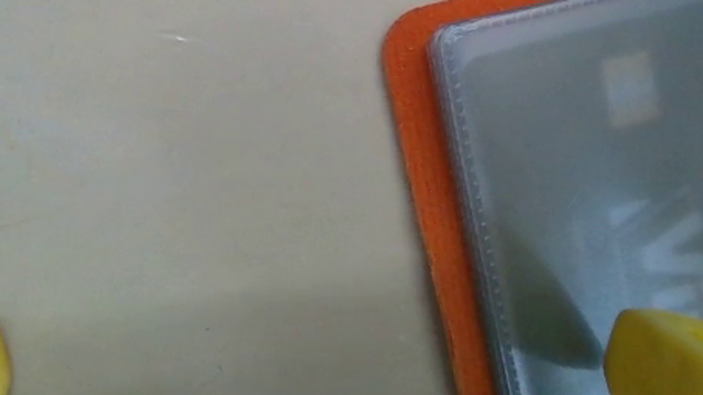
Q1. Measure the sideways offset of the dark grey credit card seen at x=601, y=121 from the jaws.
(A) 4.8 cm to the left
(B) 4.8 cm to the right
A1. (B) 4.8 cm to the right

Q2. To point my fingers straight at the dark grey credit card seen at x=601, y=121, up or down in my image?
(A) down
(B) up
A2. (B) up

Q3. Report the depth value at the dark grey credit card seen at x=601, y=121.
(A) 2.6 cm
(B) 5.0 cm
(C) 9.7 cm
(D) 18.9 cm
A3. (C) 9.7 cm

